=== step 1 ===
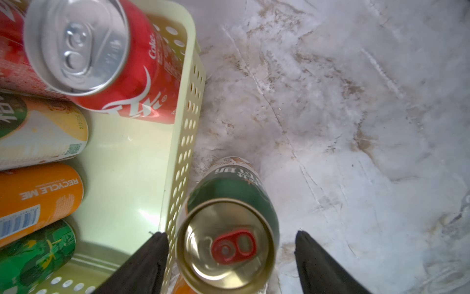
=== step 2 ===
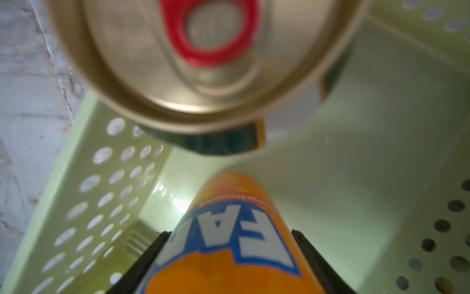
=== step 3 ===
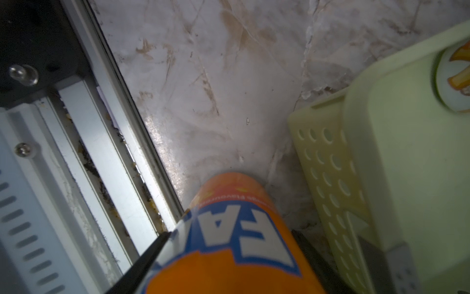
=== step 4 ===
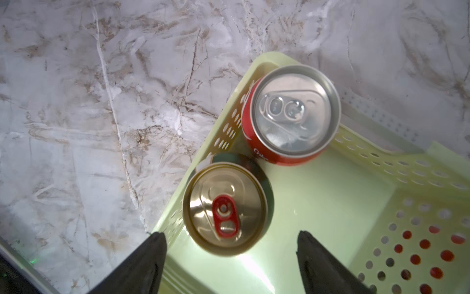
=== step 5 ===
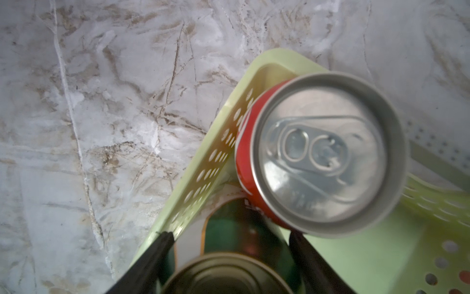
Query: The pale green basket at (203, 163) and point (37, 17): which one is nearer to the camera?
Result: The pale green basket at (203, 163)
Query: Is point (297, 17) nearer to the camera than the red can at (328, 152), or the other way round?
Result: The red can at (328, 152)
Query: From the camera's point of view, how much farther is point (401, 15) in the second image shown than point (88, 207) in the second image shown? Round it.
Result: Around 3 centimeters
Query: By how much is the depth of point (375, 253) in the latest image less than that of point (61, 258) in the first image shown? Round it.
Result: 4 centimeters
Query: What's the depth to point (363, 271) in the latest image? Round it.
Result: Around 16 centimeters
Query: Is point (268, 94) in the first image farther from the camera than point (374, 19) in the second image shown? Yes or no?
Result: Yes
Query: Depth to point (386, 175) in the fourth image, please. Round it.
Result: Around 19 centimeters
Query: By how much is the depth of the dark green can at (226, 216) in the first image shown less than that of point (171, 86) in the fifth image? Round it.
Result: 10 centimeters
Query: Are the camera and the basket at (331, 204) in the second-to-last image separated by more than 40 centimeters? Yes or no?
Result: No
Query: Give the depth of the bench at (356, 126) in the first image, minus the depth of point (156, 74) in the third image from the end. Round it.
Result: 5 centimeters
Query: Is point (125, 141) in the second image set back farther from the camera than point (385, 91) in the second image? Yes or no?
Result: No
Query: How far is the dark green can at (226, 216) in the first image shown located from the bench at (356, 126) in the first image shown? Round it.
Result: Around 19 centimeters
